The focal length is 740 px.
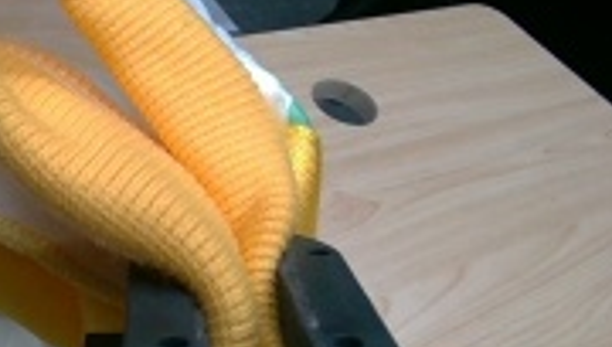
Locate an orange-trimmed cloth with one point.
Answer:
(117,100)

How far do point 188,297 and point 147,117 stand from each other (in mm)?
32

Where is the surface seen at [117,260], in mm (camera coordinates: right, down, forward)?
(-27, 12, 104)

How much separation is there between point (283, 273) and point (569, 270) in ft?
1.434

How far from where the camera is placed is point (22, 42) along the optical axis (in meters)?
0.105

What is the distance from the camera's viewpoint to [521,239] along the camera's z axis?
504 mm

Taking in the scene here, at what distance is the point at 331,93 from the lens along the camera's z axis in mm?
546

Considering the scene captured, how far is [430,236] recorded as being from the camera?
473 mm

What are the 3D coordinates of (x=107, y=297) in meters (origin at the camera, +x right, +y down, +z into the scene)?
(-0.031, 0.019, 0.110)

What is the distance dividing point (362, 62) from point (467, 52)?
4.38 inches

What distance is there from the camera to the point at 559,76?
26.81 inches

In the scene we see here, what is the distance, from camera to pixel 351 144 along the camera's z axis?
1.677 feet

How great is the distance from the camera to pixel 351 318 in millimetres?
87

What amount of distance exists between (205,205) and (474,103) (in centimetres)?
52.5

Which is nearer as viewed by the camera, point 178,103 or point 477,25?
point 178,103

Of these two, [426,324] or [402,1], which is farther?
[402,1]

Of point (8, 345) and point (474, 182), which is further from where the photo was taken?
point (474, 182)

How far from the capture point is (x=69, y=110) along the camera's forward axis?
0.093 m
